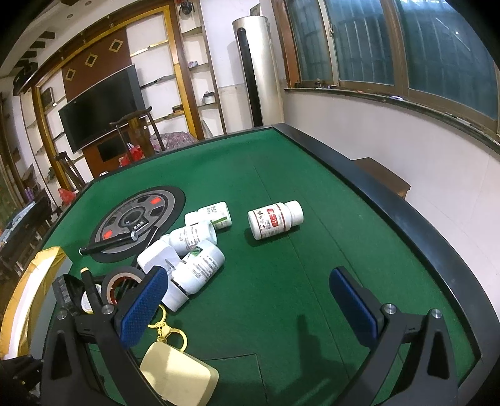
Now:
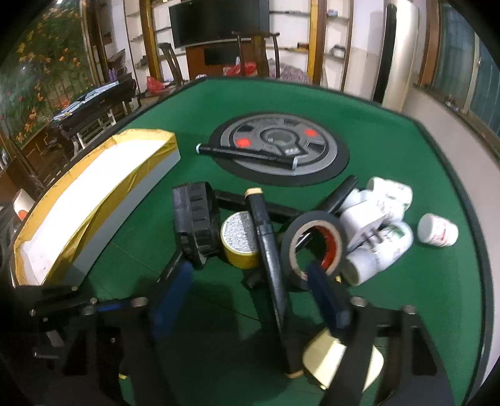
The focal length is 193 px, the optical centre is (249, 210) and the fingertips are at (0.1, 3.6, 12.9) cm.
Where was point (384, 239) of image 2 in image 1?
[178, 264]
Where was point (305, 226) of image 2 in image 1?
[112, 281]
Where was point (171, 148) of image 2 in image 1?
[62, 258]
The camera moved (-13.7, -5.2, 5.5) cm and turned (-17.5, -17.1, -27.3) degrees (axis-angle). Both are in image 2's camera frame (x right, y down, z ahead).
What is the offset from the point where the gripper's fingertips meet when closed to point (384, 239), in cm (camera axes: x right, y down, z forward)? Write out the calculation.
Match in image 1: (178, 264)
Lens distortion: too large to triangulate
Estimated depth ≈ 13.8 cm
Right of the camera ≈ 12.0 cm
Down from the camera ≈ 2.6 cm
From the fingertips = (right, down, depth) - fingertips = (12.0, 2.6, 13.8) - (0.1, 3.6, 12.9) = (11.9, -1.0, 0.9) cm
Between the fingers? no
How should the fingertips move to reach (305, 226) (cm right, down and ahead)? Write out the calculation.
Match in image 1: (112, 281)
Lens distortion: too large to triangulate
Estimated depth ≈ 13.8 cm
Right of the camera ≈ 4.2 cm
Down from the camera ≈ 1.2 cm
From the fingertips = (right, down, depth) - fingertips = (4.2, 1.2, 13.8) - (0.1, 3.6, 12.9) = (4.1, -2.4, 0.9) cm
Between the fingers? no
